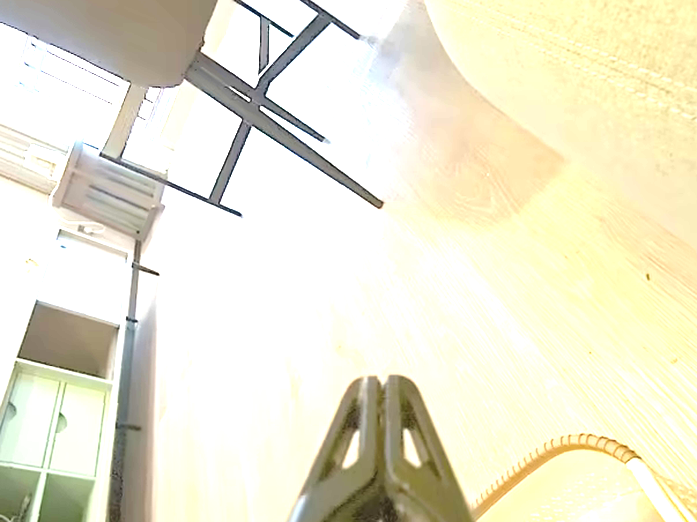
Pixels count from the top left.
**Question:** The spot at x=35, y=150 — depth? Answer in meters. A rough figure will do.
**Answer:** 3.4 metres

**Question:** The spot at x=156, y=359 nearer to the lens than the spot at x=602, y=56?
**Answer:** Nope

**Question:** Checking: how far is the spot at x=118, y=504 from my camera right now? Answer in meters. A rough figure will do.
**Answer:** 2.1 metres

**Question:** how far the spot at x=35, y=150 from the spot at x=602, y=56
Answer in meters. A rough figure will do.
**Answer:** 3.7 metres

